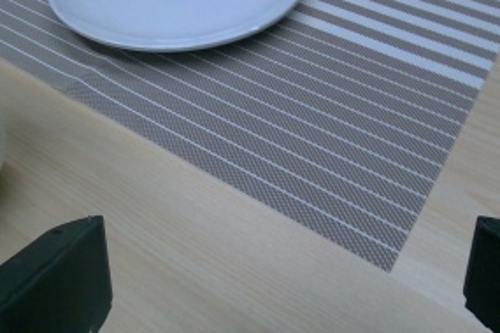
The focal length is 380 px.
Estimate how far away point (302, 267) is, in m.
0.184
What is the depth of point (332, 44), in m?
0.274
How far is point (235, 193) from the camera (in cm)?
20.6
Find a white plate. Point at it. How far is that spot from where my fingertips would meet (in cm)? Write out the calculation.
Where the fingertips would meet: pixel (283, 225), depth ≈ 11.2 cm
White plate: pixel (137, 21), depth ≈ 28.0 cm
Forward = object depth - fingertip depth = 28.0 - 11.2 = 16.8 cm
Right of the fingertips ≈ -9.4 cm
Down from the fingertips ≈ -14.0 cm
Total distance = √(forward² + right² + down²) = √(16.8² + (-9.4)² + (-14.0)²) = 23.8 cm
